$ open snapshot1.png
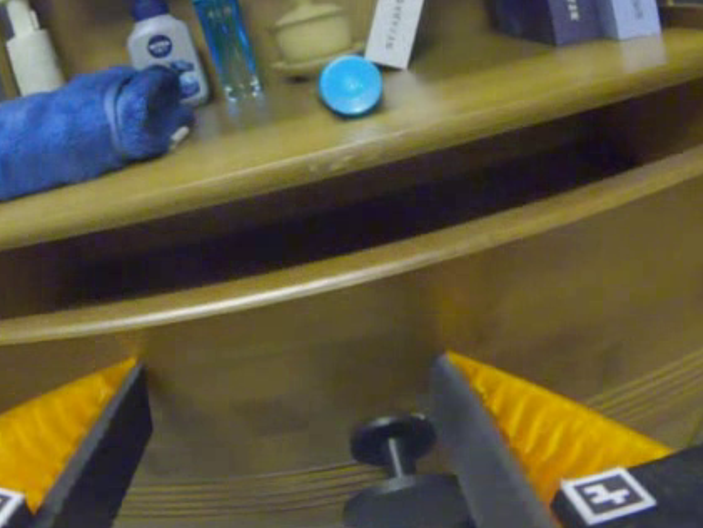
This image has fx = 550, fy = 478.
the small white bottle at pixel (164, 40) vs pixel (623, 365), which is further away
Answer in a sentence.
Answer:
The small white bottle at pixel (164, 40) is the farther one.
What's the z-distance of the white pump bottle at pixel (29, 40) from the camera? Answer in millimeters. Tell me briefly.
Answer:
Around 388 mm.
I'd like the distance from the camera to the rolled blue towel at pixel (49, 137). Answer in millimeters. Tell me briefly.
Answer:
Roughly 258 mm from the viewpoint.
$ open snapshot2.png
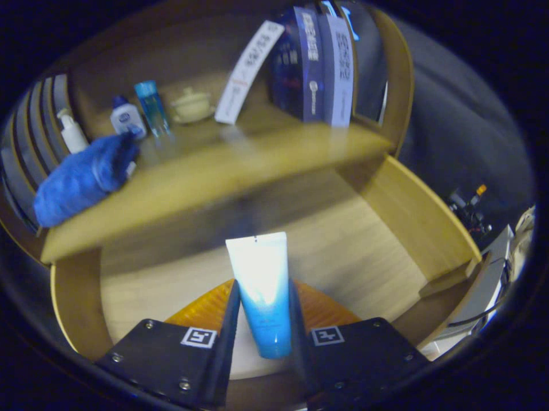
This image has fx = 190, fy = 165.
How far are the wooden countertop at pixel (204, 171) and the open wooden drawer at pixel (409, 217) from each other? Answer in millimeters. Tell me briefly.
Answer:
Around 254 mm, point to point.
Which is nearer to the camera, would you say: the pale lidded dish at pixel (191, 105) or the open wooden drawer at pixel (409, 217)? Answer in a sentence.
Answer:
The open wooden drawer is nearer.
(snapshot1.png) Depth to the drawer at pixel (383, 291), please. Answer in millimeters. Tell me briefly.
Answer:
Looks like 144 mm.
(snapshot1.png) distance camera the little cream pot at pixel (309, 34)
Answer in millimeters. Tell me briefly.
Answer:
407 mm.
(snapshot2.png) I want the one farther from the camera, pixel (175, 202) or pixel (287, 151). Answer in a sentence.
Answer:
Pixel (287, 151) is farther.
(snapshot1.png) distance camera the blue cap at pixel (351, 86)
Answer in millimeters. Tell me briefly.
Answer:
Estimated at 258 mm.
